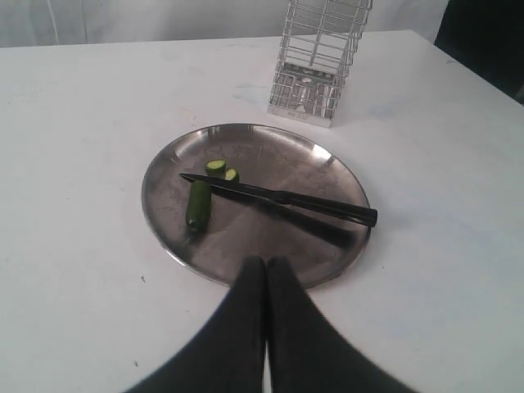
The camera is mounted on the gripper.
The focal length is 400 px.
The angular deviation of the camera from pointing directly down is 46°.
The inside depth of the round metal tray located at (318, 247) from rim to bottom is 1.4cm.
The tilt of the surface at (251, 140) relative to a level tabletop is 20°.
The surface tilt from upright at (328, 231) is 88°.
